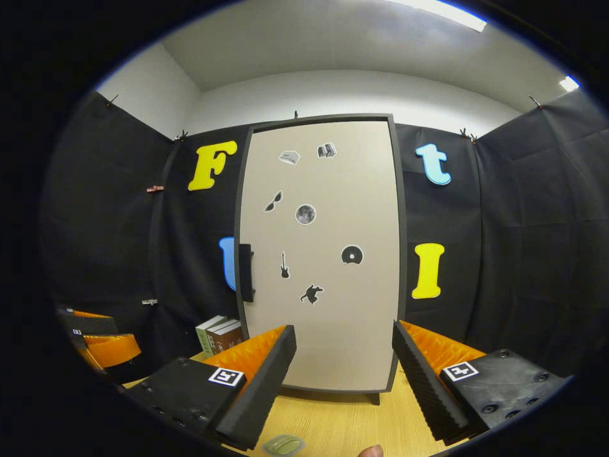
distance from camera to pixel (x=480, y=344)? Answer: 59 centimetres
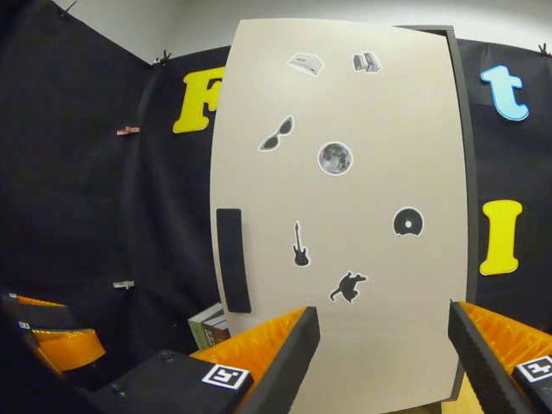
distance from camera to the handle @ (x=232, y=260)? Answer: 34 centimetres
